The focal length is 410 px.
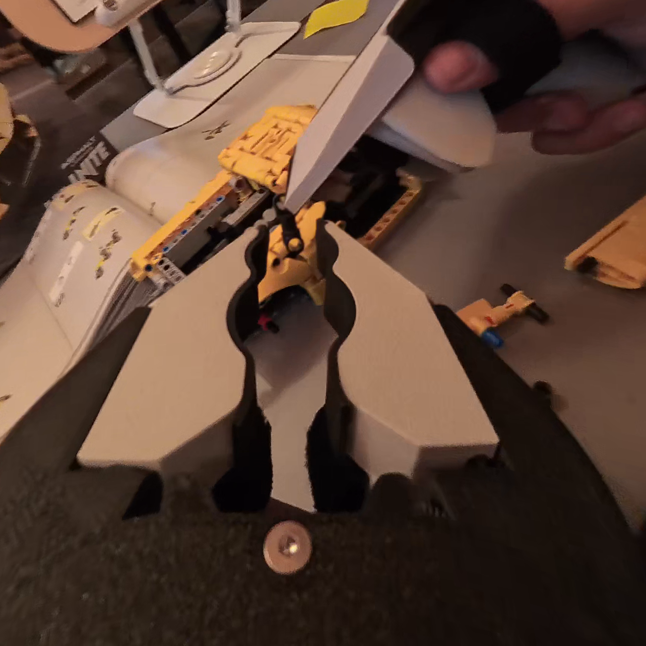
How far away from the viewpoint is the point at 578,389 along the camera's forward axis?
17.4 centimetres

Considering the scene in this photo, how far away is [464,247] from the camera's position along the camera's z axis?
0.740 ft

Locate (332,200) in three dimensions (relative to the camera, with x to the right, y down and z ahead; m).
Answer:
(0.006, -0.079, 0.248)

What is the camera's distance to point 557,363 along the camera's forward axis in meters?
0.181

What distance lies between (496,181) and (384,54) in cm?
15.0

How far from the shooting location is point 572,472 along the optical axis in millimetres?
68

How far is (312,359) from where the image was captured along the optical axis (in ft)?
0.736

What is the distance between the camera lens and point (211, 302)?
9.4 centimetres

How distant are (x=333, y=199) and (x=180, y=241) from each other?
10.2 centimetres

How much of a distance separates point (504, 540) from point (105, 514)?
54mm

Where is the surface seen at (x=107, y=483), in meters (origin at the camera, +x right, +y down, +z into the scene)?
(-0.032, 0.023, 0.062)

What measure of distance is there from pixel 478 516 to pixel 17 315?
0.407 metres

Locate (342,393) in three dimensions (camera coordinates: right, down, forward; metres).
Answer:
(0.003, 0.012, 0.077)

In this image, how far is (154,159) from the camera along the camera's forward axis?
1.170ft

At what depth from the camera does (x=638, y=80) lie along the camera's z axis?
5.99 inches

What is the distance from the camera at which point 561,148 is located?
17.2 cm
